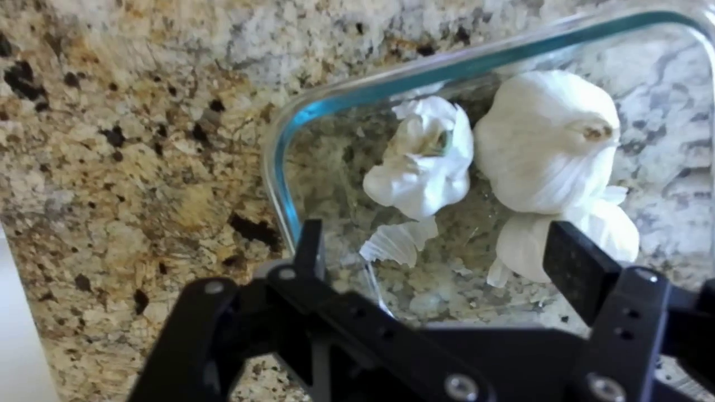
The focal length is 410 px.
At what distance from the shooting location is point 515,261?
7.66 inches

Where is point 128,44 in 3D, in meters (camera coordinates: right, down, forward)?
(-0.112, -0.076, 0.199)

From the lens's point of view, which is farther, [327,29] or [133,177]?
[133,177]

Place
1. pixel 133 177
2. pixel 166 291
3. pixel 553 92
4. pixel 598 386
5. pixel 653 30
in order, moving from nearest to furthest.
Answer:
pixel 598 386 → pixel 553 92 → pixel 653 30 → pixel 133 177 → pixel 166 291

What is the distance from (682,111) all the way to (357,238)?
17.0 cm

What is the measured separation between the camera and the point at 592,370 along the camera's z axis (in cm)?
7.3

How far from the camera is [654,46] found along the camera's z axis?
0.611 ft

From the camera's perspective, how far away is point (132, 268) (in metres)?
0.243

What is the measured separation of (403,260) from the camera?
22.2 cm

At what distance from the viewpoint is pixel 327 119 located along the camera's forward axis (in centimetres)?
20.3

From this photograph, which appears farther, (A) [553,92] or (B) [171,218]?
(B) [171,218]

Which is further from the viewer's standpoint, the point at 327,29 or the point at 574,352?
the point at 327,29

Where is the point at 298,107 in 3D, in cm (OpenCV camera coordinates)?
(-3.1, -4.7, 20.2)

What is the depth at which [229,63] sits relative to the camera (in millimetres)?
199

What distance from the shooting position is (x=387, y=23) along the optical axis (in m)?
0.189

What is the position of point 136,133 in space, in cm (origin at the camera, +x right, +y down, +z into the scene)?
(-11.7, -3.6, 21.4)

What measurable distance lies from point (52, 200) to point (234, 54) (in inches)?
5.37

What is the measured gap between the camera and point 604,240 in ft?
0.560

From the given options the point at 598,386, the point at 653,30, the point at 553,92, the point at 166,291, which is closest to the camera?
the point at 598,386

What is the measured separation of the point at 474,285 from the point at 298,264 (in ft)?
0.460

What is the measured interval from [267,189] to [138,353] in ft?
0.483

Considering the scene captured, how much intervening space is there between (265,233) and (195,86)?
0.084 metres
